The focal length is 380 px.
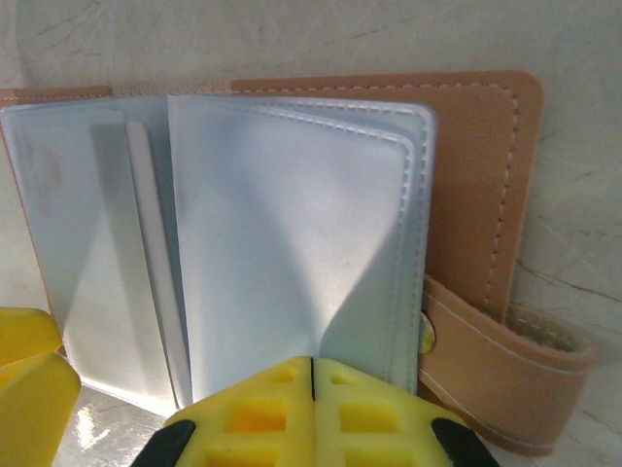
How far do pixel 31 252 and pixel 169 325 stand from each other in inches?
3.69

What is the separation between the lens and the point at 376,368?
3.21 inches

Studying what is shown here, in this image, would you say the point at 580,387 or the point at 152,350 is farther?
the point at 152,350

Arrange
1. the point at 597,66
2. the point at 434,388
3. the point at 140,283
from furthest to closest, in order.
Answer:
1. the point at 140,283
2. the point at 434,388
3. the point at 597,66

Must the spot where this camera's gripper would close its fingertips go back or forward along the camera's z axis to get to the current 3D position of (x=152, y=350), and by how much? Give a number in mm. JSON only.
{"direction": "forward", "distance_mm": 25}

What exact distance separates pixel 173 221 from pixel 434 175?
0.06m

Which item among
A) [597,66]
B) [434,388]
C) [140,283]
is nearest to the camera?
[597,66]

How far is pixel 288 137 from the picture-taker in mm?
75

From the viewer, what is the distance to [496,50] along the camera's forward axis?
6.1 cm

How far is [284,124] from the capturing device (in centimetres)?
7.4

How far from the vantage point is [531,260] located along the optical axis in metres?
0.07

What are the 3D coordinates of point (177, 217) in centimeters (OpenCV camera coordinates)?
(-3.2, -0.4, 9.3)

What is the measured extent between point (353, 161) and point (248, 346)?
5.6 centimetres

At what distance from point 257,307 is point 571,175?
6.9 cm

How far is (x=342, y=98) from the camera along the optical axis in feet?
0.23

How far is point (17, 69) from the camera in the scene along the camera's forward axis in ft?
0.41

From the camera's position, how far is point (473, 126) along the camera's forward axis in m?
0.07

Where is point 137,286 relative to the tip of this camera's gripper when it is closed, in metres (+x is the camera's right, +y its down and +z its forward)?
(-0.051, -0.020, 0.018)

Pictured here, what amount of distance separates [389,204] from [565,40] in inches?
1.42

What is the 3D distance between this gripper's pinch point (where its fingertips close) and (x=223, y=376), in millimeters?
28

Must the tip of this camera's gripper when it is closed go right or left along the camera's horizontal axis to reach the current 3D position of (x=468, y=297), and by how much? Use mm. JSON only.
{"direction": "right", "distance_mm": 31}

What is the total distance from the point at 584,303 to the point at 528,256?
1.2 cm

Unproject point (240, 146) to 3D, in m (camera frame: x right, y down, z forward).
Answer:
(-0.014, -0.018, 0.080)

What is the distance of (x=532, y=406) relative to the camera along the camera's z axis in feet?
0.23

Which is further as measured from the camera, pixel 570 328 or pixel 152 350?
pixel 152 350

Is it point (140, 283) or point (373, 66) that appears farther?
point (140, 283)

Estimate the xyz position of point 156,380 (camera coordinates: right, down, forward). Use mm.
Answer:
(-48, 47, 122)
